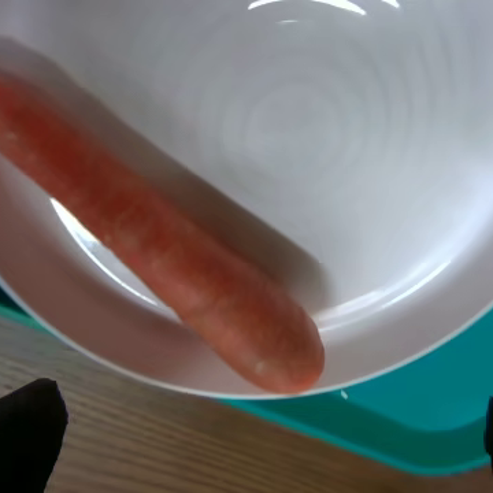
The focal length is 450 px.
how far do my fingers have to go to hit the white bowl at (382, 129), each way 0.034 m to the right / 0.044 m up / 0.072 m forward
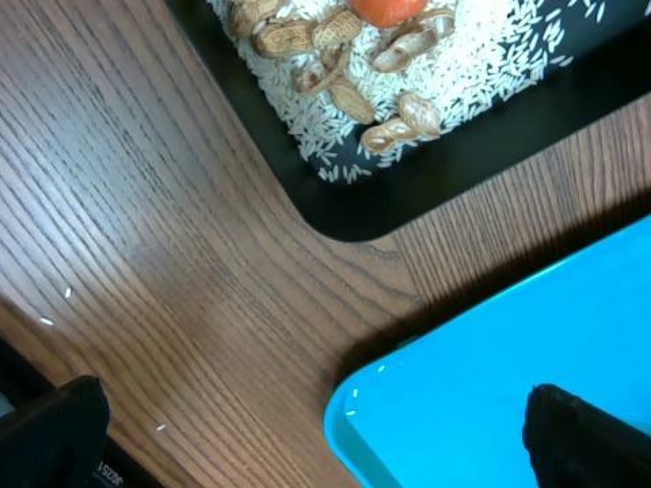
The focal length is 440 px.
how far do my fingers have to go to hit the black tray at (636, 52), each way 0.126 m to the right / 0.065 m up / 0.117 m forward
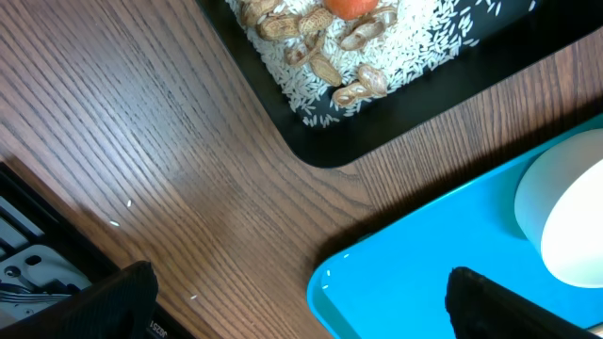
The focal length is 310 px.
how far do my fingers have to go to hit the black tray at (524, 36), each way 0.127 m to the right / 0.065 m up / 0.118 m forward
